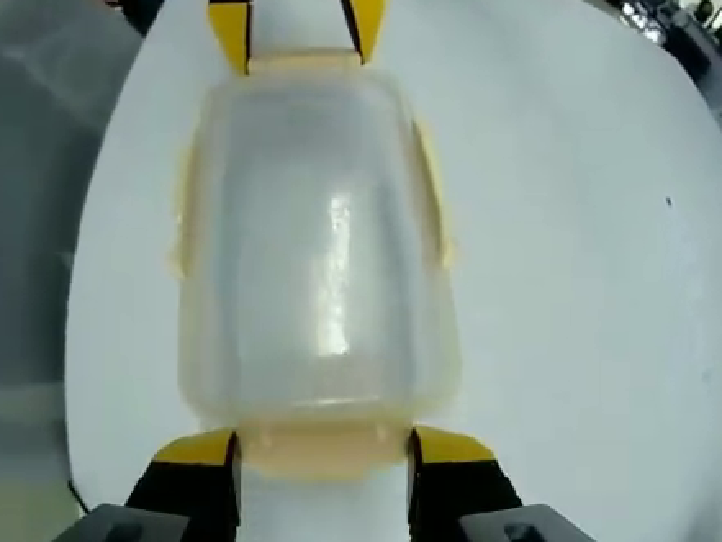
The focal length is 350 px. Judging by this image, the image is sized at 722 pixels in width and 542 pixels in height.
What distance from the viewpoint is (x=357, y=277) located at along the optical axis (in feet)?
0.65

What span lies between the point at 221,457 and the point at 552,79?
1.442 ft

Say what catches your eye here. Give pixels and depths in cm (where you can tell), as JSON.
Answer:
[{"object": "side latches", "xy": [433, 192]}, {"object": "container", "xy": [315, 257], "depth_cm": 20.0}]

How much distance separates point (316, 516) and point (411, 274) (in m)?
0.16

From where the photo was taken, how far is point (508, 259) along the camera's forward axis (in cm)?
23.1

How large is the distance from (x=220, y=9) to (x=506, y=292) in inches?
9.52

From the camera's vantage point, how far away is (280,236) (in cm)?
20.1

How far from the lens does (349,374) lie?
18.3 cm

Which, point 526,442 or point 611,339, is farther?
point 611,339

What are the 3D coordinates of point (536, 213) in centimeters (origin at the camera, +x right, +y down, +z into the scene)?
(13.8, -4.4, 24.6)

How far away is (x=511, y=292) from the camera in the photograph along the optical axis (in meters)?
0.22

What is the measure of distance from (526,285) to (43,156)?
15.37 inches

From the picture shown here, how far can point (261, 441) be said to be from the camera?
0.352 ft

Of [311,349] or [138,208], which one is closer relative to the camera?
[311,349]

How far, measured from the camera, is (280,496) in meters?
0.17

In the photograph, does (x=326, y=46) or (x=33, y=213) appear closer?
(x=33, y=213)

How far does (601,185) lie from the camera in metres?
0.27

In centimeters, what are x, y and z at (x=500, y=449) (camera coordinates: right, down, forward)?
(9.4, 11.5, 19.3)
